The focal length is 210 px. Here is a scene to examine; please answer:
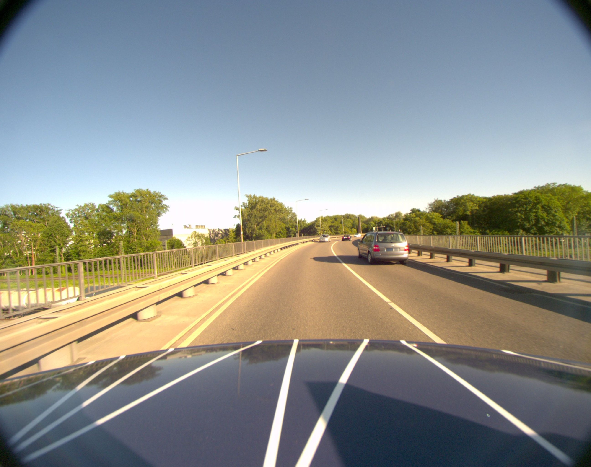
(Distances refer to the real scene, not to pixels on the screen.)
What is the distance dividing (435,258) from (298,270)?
7060 millimetres

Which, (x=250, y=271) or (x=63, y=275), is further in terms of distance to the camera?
(x=250, y=271)

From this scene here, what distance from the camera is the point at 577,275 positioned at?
4.66 metres

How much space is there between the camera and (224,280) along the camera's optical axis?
749 cm

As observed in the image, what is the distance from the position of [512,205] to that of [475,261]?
10075 centimetres

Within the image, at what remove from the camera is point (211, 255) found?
11941 millimetres

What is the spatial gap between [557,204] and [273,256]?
4345 inches

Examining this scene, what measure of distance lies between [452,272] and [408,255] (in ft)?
5.60

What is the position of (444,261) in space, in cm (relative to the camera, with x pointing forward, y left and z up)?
(1021, -729, -127)

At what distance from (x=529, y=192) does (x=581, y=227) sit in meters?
22.9

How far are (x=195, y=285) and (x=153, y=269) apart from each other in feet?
12.9

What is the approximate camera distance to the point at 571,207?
78.0m

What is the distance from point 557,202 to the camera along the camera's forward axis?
73.2 metres

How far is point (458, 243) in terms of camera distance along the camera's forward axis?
41.8 ft

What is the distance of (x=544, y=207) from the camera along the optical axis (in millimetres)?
73606

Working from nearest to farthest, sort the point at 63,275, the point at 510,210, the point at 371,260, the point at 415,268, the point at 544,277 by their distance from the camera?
the point at 63,275 < the point at 544,277 < the point at 415,268 < the point at 371,260 < the point at 510,210

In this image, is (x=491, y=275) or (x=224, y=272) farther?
(x=491, y=275)

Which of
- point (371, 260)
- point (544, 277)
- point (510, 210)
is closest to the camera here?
point (544, 277)

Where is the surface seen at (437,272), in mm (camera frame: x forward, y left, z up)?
(8441, -5736, -1473)

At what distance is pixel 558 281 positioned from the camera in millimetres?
5261

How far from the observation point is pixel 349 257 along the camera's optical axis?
14.1 meters

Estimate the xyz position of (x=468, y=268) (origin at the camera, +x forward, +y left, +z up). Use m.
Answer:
(8.39, -6.94, -1.31)

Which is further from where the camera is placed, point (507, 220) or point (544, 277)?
point (507, 220)
